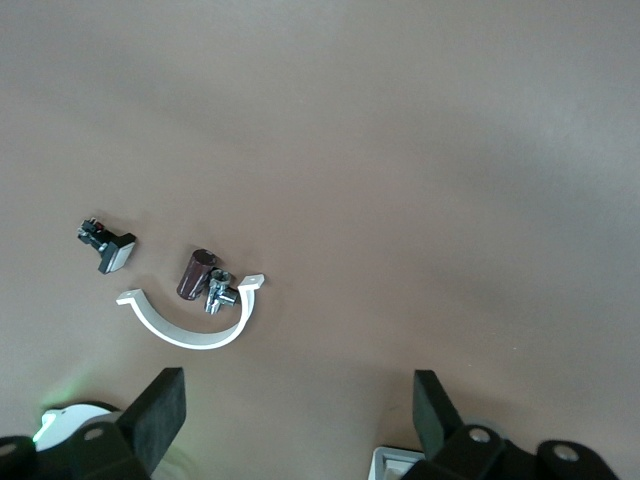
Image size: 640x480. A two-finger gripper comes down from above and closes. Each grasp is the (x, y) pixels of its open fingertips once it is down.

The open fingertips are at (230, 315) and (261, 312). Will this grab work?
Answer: Yes

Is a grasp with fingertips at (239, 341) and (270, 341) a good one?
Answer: No

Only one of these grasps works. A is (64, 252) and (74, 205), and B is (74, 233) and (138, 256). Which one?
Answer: B

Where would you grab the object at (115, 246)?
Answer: [[81, 248], [140, 232]]

